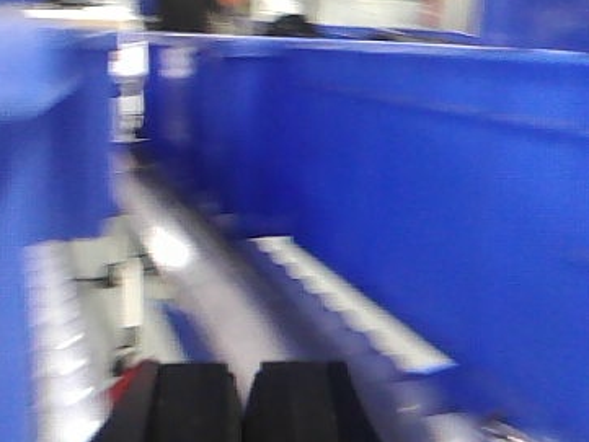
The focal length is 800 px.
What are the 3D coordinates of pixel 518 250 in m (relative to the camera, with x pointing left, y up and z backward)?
(-0.097, -0.013, -0.366)

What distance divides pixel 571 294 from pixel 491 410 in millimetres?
85

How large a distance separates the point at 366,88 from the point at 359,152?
4.2 cm

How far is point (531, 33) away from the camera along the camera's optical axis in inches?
37.85

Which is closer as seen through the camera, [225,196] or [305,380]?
[305,380]

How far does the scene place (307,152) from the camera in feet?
2.018

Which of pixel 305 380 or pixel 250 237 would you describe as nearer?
pixel 305 380

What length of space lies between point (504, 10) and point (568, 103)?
684mm

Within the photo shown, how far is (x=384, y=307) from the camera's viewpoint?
1.661 ft

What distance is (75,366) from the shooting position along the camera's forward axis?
1.383 ft

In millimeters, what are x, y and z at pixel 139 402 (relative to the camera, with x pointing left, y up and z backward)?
(19, -22, -100)

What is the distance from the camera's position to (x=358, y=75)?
52.1 cm

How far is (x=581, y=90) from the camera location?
0.317m

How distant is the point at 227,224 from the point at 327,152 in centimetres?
15.8

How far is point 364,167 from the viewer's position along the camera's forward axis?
0.520 meters

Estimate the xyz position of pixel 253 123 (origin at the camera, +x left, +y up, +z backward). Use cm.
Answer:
(3.5, 8.5, -69.8)

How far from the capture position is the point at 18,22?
0.662 feet

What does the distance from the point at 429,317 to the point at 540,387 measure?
96mm

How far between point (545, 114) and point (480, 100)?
5.1 cm

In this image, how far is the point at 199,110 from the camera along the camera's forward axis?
29.82 inches
